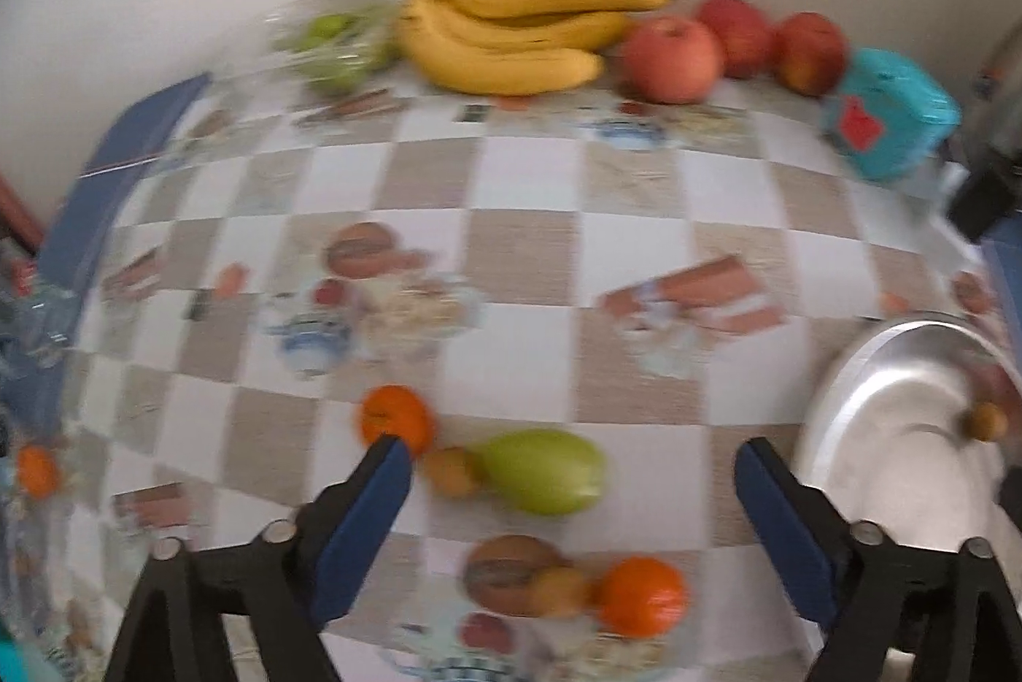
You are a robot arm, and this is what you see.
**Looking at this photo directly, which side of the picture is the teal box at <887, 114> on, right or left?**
right

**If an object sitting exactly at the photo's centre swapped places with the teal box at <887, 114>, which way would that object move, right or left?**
right

